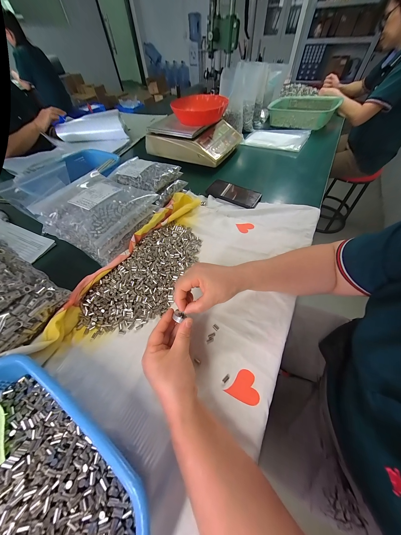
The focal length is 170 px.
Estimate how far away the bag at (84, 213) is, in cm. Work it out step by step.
Edge pixels: (41, 200), (124, 250)
True span ~ 23.7 cm
Apparent span = sqrt((124 - 41)**2 + (250 - 200)**2) = 97 px
Depth = focal length * true span / apparent span = 170 * 23.7 / 97 = 41.5 cm
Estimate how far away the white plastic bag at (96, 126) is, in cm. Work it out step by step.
Edge pixels: (54, 128), (125, 124)
True span ~ 33.8 cm
Apparent span = sqrt((125 - 54)**2 + (128 - 124)**2) = 71 px
Depth = focal length * true span / apparent span = 170 * 33.8 / 71 = 80.9 cm
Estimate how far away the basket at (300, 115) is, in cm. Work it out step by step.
Edge pixels: (267, 107), (339, 106)
True span ~ 34.8 cm
Apparent span = sqrt((339 - 267)**2 + (107 - 106)**2) = 72 px
Depth = focal length * true span / apparent span = 170 * 34.8 / 72 = 82.2 cm
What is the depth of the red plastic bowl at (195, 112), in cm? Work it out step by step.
Edge pixels: (170, 106), (228, 101)
True span ~ 22.2 cm
Apparent span = sqrt((228 - 170)**2 + (106 - 101)**2) = 58 px
Depth = focal length * true span / apparent span = 170 * 22.2 / 58 = 65.1 cm
